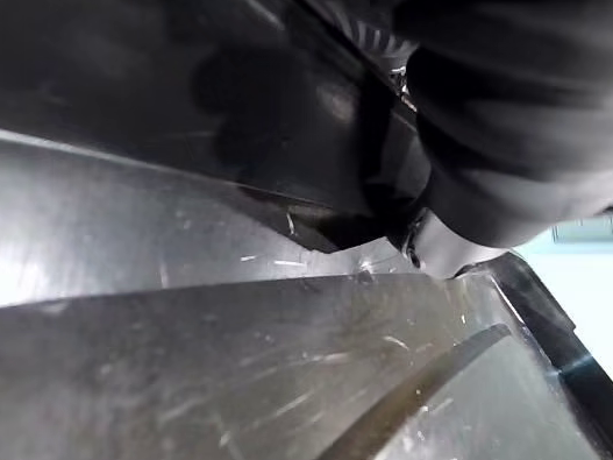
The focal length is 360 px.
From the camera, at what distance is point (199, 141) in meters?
0.115

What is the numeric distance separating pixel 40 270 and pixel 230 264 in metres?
0.048

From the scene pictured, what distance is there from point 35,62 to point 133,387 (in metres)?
0.077

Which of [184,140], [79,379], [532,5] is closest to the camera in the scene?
[532,5]

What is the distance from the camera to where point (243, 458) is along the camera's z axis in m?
0.100

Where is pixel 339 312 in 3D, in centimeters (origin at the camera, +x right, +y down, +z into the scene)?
(1.3, 3.3, 14.5)

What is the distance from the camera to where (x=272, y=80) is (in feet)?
0.384

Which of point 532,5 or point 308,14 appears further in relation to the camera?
point 308,14

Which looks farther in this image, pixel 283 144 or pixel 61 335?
pixel 283 144

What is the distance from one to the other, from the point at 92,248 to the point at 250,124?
0.191 feet

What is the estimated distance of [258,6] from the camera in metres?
0.103

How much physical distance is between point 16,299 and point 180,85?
65 mm

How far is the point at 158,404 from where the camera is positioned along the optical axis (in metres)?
0.095

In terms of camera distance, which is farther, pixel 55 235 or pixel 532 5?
pixel 55 235

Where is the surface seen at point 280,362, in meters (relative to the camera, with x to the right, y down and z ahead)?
(-0.008, 0.045, 0.123)

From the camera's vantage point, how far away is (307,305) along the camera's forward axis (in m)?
0.138

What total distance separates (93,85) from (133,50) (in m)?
0.013

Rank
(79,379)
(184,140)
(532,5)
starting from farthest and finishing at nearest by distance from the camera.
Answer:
(184,140) > (79,379) > (532,5)

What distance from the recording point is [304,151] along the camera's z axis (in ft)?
0.438

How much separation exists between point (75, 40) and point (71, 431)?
0.280 feet

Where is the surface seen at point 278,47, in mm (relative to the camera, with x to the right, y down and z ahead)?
(-8, -55, 112)

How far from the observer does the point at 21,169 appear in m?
0.089

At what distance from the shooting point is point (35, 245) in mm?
88
